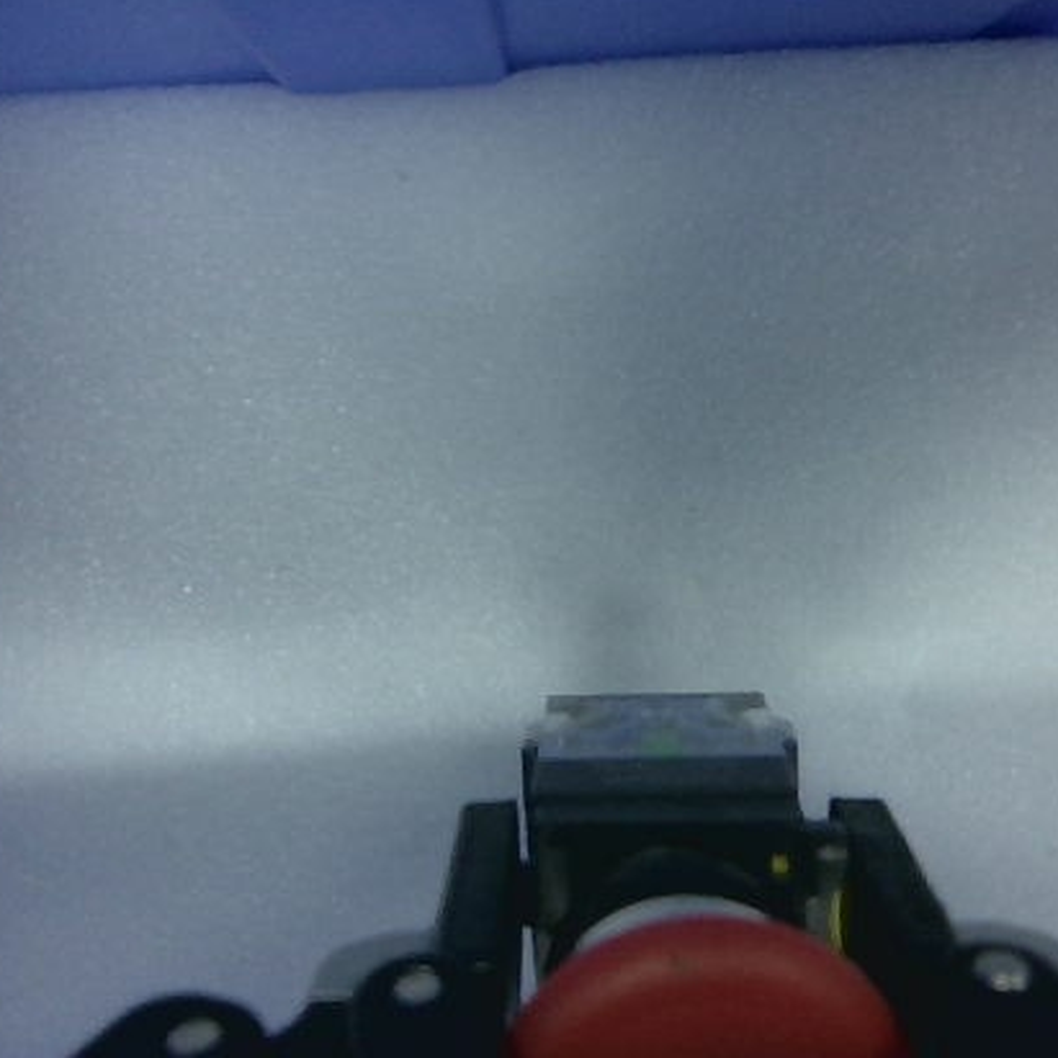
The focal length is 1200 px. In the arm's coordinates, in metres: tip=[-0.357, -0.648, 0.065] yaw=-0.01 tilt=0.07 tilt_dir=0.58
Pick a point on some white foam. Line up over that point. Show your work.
White foam: at (232, 441)
Where the gripper would land: (643, 774)
Gap right in the picture ≈ -0.064 m
Gap up in the picture ≈ 0.057 m
Picture right, in the arm's axes = (cos(yaw), sin(yaw)) = (cos(-0.01), sin(-0.01)) = (1.000, -0.010)
Picture up, in the arm's axes = (-sin(yaw), cos(yaw)) = (0.010, 1.000)
Move = gap right × picture right + gap up × picture up = -0.064 × (1.000, -0.010) + 0.057 × (0.010, 1.000) = (-0.063, 0.058) m
Goal = tip + move = (-0.357, -0.648) + (-0.063, 0.058) = (-0.420, -0.590) m
Distance to move = √((-0.063)² + 0.058²) = 0.086 m
Lined up before moving (within 0.02 m)? 0.086 ≥ 0.02, so no
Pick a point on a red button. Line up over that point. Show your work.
Red button: at (709, 987)
Where the gripper would land: (643, 774)
Gap right in the picture ≈ -0.003 m
Gap up in the picture ≈ 0.013 m (as if seen from straight overhead; perspective puts the point's pixel below the landing spot)
Picture right, in the arm's axes = (cos(yaw), sin(yaw)) = (cos(-0.01), sin(-0.01)) = (1.000, -0.010)
Picture up, in the arm's axes = (-sin(yaw), cos(yaw)) = (0.010, 1.000)
Move = gap right × picture right + gap up × picture up = -0.003 × (1.000, -0.010) + 0.013 × (0.010, 1.000) = (-0.003, 0.013) m
Goal = tip + move = (-0.357, -0.648) + (-0.003, 0.013) = (-0.360, -0.635) m
Distance to move = √((-0.003)² + 0.013²) = 0.013 m
Lined up before moving (within 0.02 m)? 0.013 < 0.02, so yes
